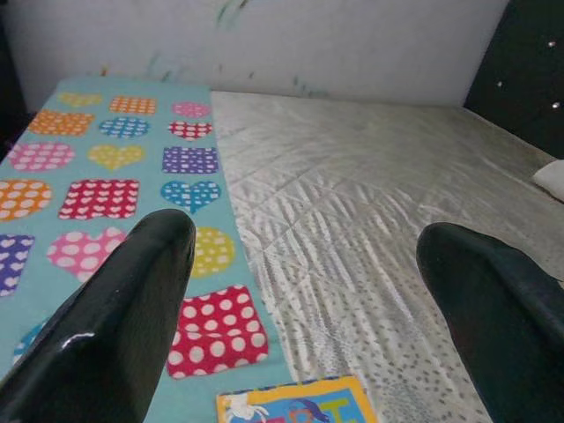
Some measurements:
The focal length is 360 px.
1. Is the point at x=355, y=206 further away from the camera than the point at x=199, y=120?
no
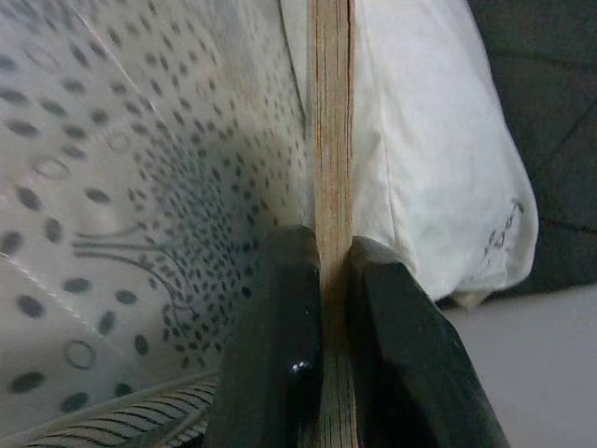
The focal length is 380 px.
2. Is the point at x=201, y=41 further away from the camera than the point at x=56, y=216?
yes
